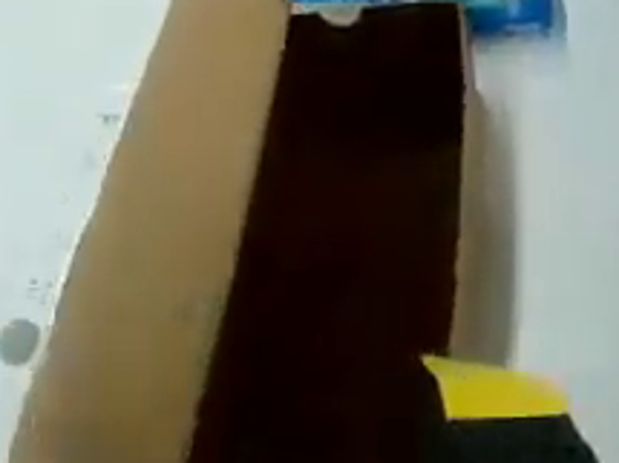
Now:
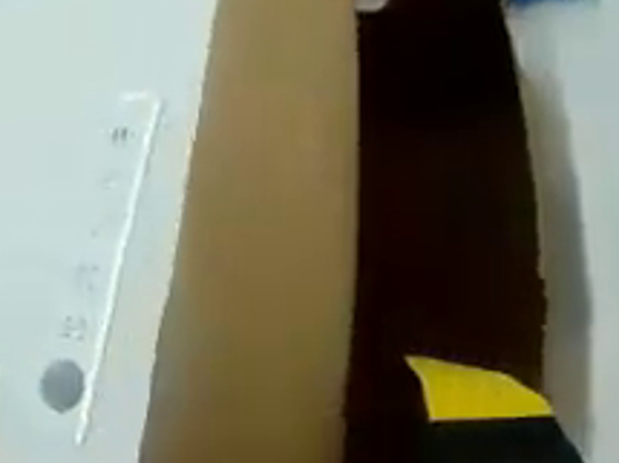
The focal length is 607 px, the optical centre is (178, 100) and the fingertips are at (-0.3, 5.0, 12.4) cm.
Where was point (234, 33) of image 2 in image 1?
[179, 36]
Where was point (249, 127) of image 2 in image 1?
[175, 131]
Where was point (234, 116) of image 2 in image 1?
[161, 120]
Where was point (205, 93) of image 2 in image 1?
[139, 96]
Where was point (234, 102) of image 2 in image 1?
[165, 105]
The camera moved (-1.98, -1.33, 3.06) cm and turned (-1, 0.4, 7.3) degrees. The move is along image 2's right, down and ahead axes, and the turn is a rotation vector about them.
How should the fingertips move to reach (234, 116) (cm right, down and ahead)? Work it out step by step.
Same point in image 1: (161, 120)
Lens distortion: small
Corrected for the turn = (161, 120) rotated by (1, -0.4, -7.3) degrees = (159, 112)
Parallax in x = 159 - 234 = -75 px
Pixels from centre = 159 - 178 = -19 px
Depth = (focal length * move right - pixels from centre * move ahead) / parallax = (607 * (-1.98) - (-19) * 3.06) / (-75) = (-1201.86 - (-58.14)) / (-75) = -1143.72 / (-75) = 15.2 cm
Right of the camera = (x - centre x) * depth / focal length = (234 - 178) * 15.2 / 607 = 1.4 cm
Down from the camera = (y - centre y) * depth / focal length = (116 - 100) * 15.2 / 607 = 0.4 cm
Offset = (right, down, depth) - fingertips = (1.4, 0.4, 15.2) - (-0.3, 5.0, 12.4) = (1.7, -4.6, 2.8) cm
Between the fingers? no
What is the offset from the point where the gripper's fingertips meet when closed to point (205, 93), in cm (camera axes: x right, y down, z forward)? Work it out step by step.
Same point in image 1: (139, 96)
Lens distortion: small
Corrected for the turn = (139, 96) rotated by (1, -0.4, -7.3) degrees = (134, 91)
Parallax in x = 134 - 205 = -71 px
Pixels from centre = 134 - 178 = -44 px
Depth = (focal length * move right - pixels from centre * move ahead) / parallax = (607 * (-1.98) - (-44) * 3.06) / (-71) = (-1201.86 - (-134.64)) / (-71) = -1067.22 / (-71) = 15.0 cm
Right of the camera = (x - centre x) * depth / focal length = (205 - 178) * 15.0 / 607 = 0.7 cm
Down from the camera = (y - centre y) * depth / focal length = (93 - 100) * 15.0 / 607 = -0.2 cm
Offset = (right, down, depth) - fingertips = (0.7, -0.2, 15.0) - (-0.3, 5.0, 12.4) = (1.0, -5.2, 2.6) cm
Between the fingers? no
